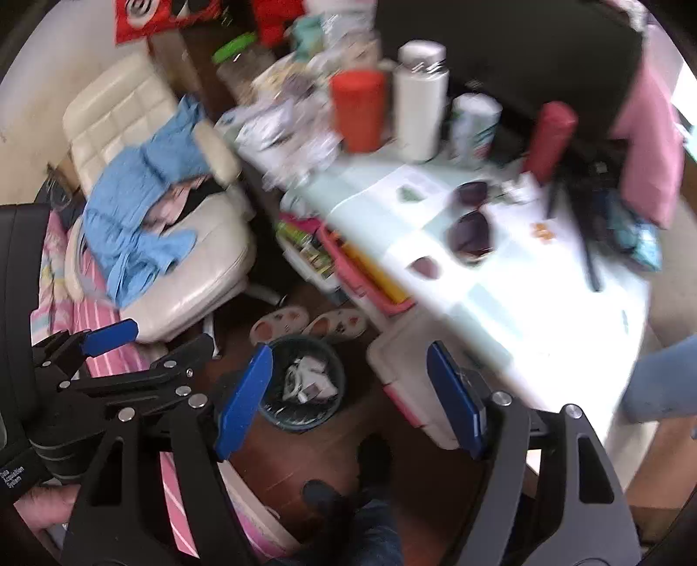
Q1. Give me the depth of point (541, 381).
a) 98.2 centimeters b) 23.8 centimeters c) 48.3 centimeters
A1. b

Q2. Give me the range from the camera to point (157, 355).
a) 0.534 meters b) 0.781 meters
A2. b

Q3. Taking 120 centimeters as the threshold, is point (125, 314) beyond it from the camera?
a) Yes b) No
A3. b

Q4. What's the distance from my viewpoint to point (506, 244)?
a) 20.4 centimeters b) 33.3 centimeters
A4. b

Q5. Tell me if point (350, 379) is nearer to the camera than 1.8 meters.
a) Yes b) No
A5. a

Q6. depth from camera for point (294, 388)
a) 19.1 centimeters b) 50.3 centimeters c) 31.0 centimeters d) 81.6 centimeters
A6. d

